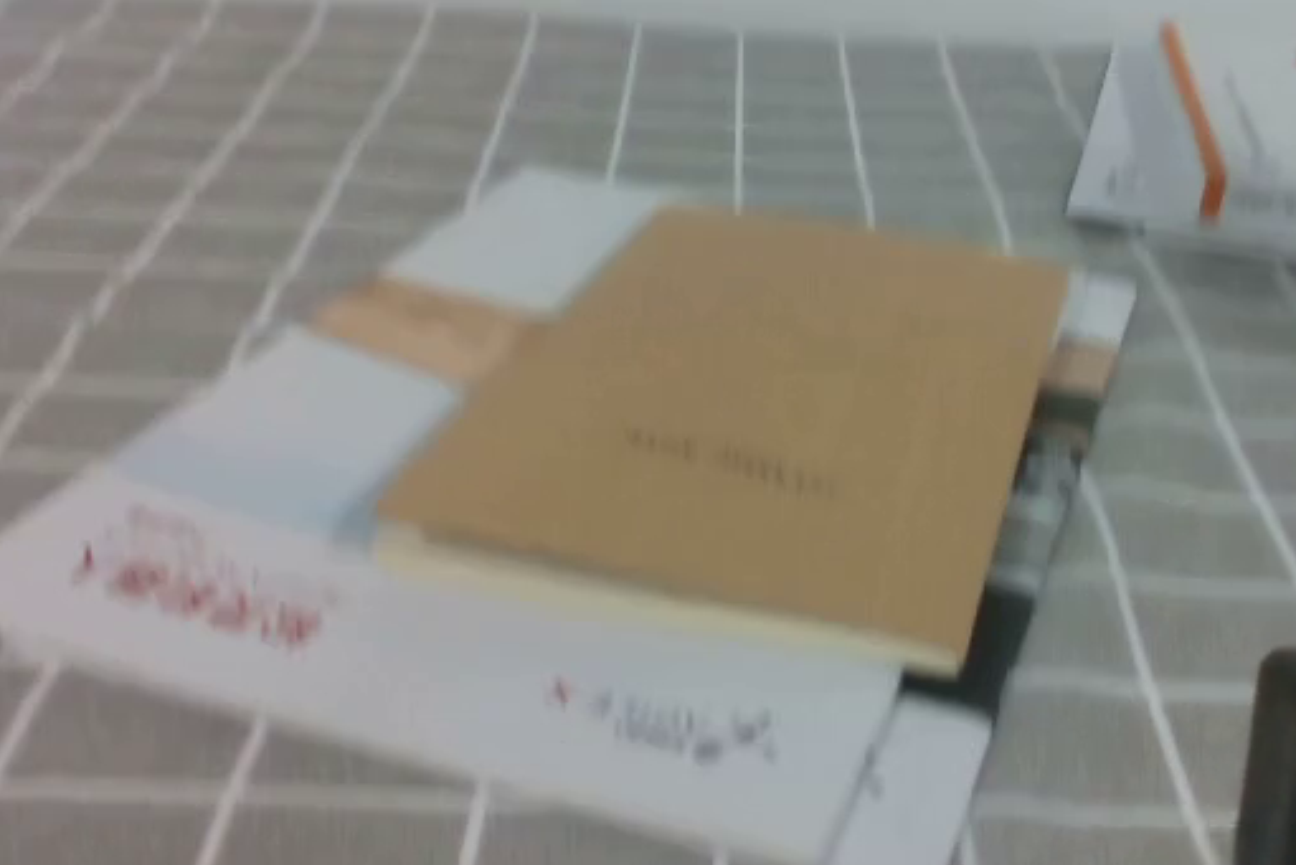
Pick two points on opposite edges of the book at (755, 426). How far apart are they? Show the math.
True size ≈ 14.6 cm
Edge pixels: (481, 382), (1014, 469)
Size in the image = √((1014 - 481)² + (469 - 382)²) = 540 px
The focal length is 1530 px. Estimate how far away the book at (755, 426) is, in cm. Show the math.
Depth = focal length × true size / size in the image = 1530 × 14.6 / 540 = 41.4 cm
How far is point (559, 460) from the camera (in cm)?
38.7
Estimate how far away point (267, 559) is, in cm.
36.9
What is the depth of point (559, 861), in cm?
29.9
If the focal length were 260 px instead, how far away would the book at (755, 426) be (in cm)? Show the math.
Depth = focal length × true size / size in the image = 260 × 14.6 / 540 = 7.0 cm
